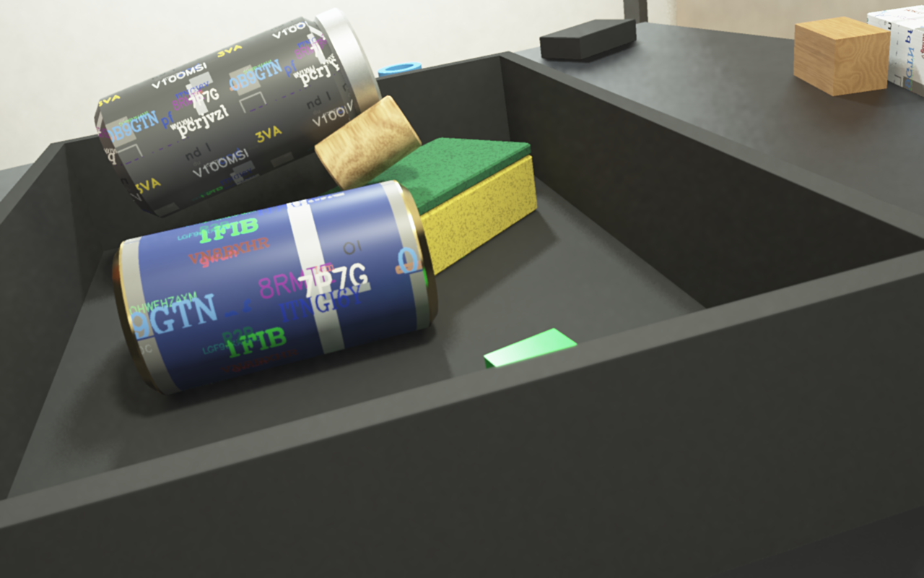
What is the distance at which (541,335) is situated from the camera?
0.29 m

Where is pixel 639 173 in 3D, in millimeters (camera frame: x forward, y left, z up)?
(375, -82, 53)

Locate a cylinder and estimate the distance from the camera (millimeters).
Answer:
(367, 145), 404 millimeters

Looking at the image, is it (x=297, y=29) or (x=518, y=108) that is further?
(x=518, y=108)

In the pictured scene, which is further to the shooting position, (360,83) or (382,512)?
(360,83)

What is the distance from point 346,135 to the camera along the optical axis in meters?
0.41

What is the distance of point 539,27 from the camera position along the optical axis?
3460mm

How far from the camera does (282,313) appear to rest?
0.32 meters

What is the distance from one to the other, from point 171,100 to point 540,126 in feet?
0.71

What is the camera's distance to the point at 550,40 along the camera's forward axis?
0.89 m

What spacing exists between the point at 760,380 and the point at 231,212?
0.42m

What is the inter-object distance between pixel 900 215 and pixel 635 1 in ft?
10.42

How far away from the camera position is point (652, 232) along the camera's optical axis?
0.38 m

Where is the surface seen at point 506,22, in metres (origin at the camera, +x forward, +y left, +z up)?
(3.423, -0.186, 1.115)

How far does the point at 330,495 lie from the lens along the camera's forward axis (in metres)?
0.18

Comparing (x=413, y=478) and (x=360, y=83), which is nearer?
(x=413, y=478)

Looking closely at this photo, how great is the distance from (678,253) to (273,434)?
9.05 inches

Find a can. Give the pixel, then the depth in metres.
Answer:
(273, 286), 0.317 metres

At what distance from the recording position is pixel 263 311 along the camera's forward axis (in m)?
0.32
